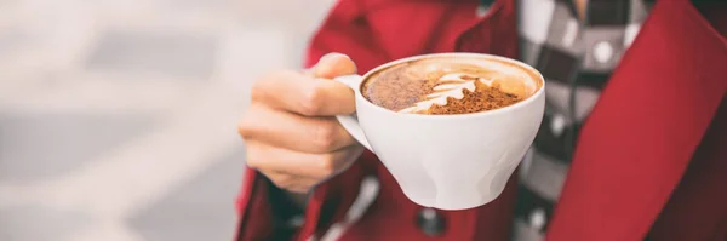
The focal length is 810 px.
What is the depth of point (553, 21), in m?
0.65
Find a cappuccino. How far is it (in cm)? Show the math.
Pixel: (450, 85)
Edge pixels: (361, 89), (537, 81)
Size in the image = √((537 - 361)² + (89 - 81)²) = 176 px
True size ≈ 10.6 cm
Depth = focal length × true size / size in the image = 810 × 10.6 / 176 = 48.8 cm
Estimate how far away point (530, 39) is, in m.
0.68
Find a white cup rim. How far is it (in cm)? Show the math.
Pixel: (454, 115)
Edge pixels: (355, 91), (544, 86)
Size in the image = √((544 - 355)² + (91 - 86)²) = 189 px
True size ≈ 10.3 cm
Depth = focal length × true size / size in the image = 810 × 10.3 / 189 = 44.1 cm
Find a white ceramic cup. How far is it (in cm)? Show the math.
Pixel: (447, 143)
Edge pixels: (343, 126), (530, 145)
Size in the image = √((530 - 343)² + (145 - 126)²) = 188 px
True size ≈ 10.3 cm
Depth = focal length × true size / size in the image = 810 × 10.3 / 188 = 44.4 cm
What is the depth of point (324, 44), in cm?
72.4
